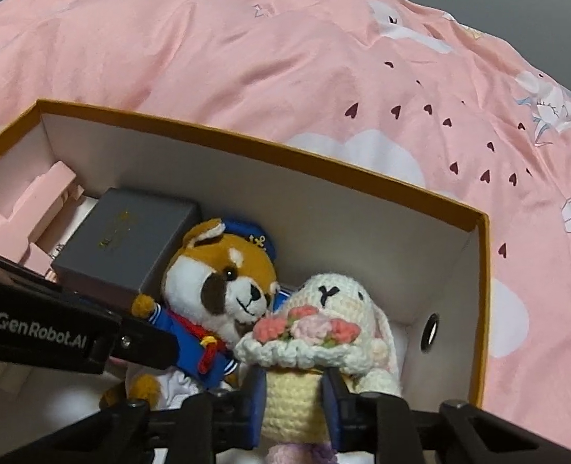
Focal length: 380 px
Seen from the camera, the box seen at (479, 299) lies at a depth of 14.7 centimeters.
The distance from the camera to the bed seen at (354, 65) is 32.2 centimeters.
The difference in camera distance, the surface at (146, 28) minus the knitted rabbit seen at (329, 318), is 16.6 centimeters.
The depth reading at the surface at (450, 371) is 15.3 centimeters.
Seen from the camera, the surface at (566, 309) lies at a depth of 26.9 centimeters.
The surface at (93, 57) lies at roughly 29.9 centimeters from the camera.
